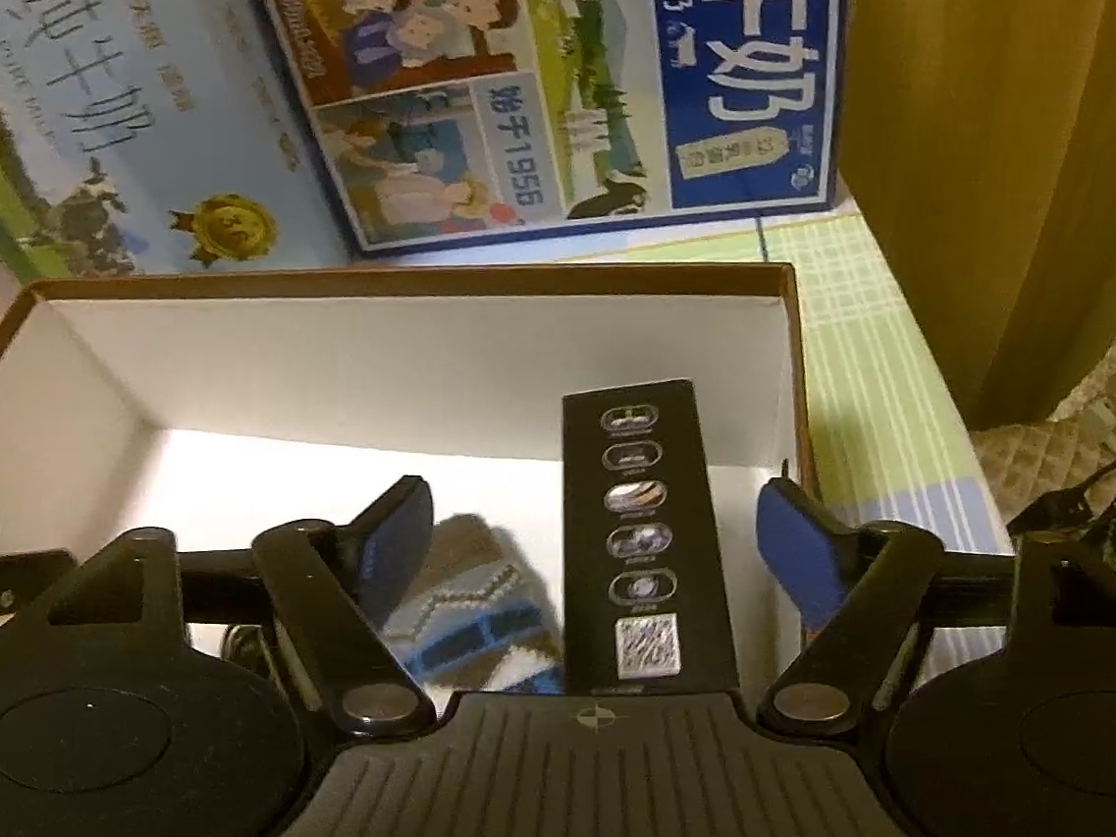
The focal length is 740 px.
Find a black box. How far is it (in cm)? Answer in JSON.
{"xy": [648, 625], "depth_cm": 17.5}
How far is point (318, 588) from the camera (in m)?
0.076
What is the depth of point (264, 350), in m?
0.277
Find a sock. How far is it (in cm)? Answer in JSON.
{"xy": [468, 625], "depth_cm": 23.9}
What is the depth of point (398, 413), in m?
0.298
